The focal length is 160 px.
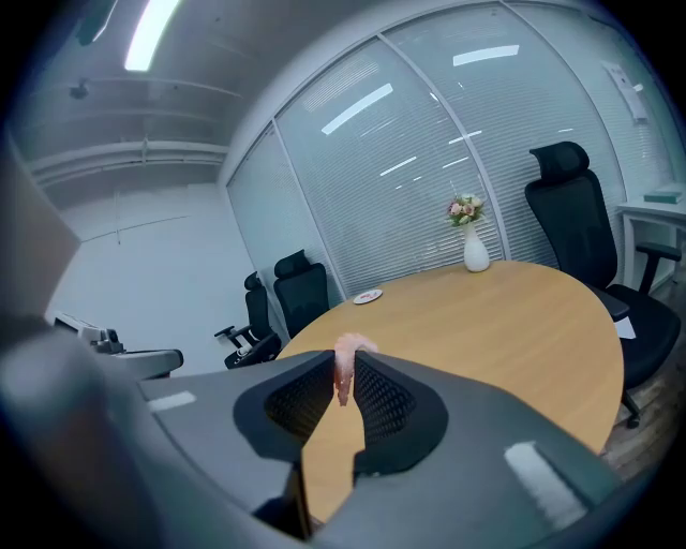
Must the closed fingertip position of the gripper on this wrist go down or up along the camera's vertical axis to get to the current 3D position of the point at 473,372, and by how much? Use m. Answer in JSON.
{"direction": "down", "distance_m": 0.118}

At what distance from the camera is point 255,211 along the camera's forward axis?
58.34 inches

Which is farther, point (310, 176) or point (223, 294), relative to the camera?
point (223, 294)

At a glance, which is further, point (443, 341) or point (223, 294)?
point (223, 294)

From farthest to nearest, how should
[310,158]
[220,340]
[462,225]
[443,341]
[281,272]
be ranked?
1. [220,340]
2. [281,272]
3. [310,158]
4. [462,225]
5. [443,341]

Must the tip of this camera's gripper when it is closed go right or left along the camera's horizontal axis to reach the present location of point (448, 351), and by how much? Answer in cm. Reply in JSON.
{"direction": "right", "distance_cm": 22.1}

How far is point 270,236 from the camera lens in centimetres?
146.4

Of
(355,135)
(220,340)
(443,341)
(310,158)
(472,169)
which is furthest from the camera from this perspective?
(220,340)

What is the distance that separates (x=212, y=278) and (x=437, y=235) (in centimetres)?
214.7

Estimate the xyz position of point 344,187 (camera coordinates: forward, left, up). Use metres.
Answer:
(0.983, 0.002, 0.556)

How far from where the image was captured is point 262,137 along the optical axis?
3.869ft

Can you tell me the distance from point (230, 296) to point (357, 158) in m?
1.869

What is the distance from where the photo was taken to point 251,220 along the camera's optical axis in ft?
5.096

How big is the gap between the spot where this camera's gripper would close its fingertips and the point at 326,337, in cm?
50.1

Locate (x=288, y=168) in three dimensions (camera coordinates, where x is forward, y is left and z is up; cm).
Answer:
(113.0, 44.9, 82.9)

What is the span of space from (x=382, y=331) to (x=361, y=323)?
117mm

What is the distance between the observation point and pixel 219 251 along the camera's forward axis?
1627 millimetres

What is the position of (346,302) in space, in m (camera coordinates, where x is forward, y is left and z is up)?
(0.876, -0.010, -0.168)

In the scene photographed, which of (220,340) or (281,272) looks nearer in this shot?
(281,272)

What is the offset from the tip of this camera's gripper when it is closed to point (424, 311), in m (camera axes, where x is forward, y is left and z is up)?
(0.364, -0.258, -0.070)

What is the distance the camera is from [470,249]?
0.548 m

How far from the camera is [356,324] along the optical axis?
0.581 meters

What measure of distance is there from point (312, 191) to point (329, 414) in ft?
4.063

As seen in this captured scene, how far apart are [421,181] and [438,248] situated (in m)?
0.372

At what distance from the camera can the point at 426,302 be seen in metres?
0.521

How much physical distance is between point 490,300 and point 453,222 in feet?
1.092

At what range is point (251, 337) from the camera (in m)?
1.231
